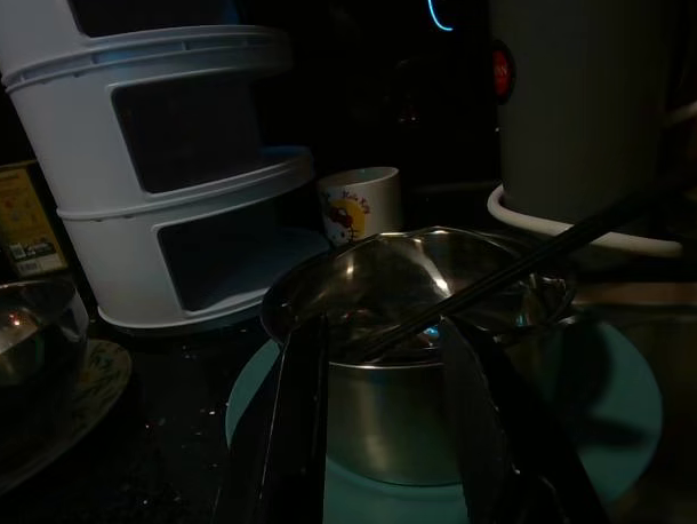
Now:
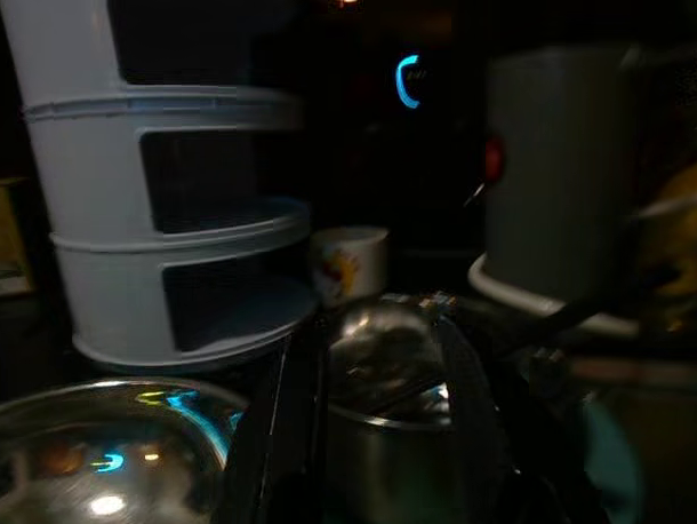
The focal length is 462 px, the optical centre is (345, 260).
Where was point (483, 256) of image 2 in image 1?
[501, 187]
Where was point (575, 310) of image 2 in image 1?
[583, 230]
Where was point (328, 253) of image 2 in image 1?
[335, 197]
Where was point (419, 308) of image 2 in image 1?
[418, 245]
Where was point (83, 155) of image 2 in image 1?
[62, 120]
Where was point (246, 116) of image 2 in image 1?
[220, 57]
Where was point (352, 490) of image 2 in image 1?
[337, 437]
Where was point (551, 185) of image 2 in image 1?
[566, 93]
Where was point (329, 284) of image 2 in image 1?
[339, 230]
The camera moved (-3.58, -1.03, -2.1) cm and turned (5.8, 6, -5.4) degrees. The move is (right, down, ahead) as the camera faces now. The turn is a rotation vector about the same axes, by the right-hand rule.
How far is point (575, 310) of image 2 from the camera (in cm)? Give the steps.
Match in image 1: (583, 230)
Lens distortion: small
With the camera's turn undone = (583, 230) rotated by (-5.8, -6, 5.4) degrees = (524, 296)
Parallax in x = 524 − 575 = -51 px
Pixels from centre = 524 − 345 = 179 px
Depth = (focal length × move right − pixels from centre × move ahead) ÷ parallax = (462 × (-3.58) − 179 × (-2.1)) ÷ (-51) = (-1653.96 − (-375.9)) ÷ (-51) = -1278.06 ÷ (-51) = 25.1 cm
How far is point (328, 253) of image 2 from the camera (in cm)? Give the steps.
Match in image 1: (335, 197)
Lens distortion: small
With the camera's turn undone = (335, 197) rotated by (-5.8, -6, 5.4) degrees = (290, 241)
Parallax in x = 290 − 328 = -38 px
Pixels from centre = 290 − 345 = -55 px
Depth = (focal length × move right − pixels from centre × move ahead) ÷ parallax = (462 × (-3.58) − (-55) × (-2.1)) ÷ (-38) = (-1653.96 − 115.5) ÷ (-38) = -1769.46 ÷ (-38) = 46.6 cm
